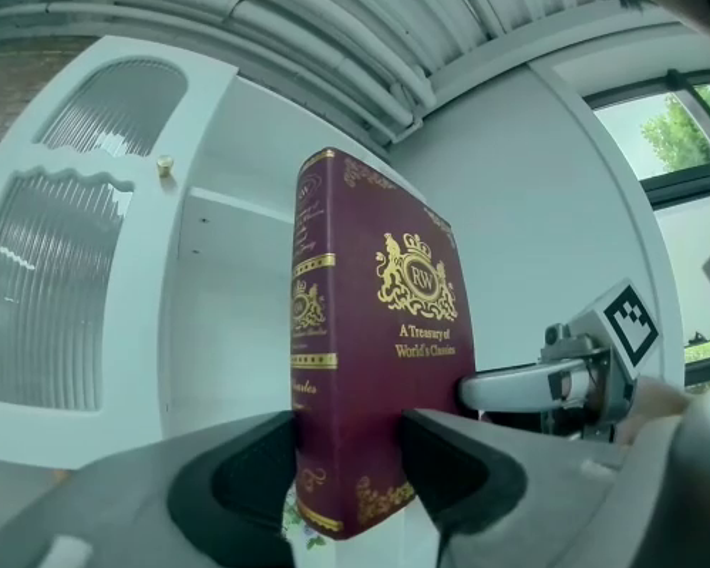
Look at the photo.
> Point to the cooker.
not visible
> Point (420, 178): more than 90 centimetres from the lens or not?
yes
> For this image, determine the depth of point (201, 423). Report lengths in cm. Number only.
32.2
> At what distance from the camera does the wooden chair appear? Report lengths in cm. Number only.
not in this picture
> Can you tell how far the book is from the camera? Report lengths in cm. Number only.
11.2
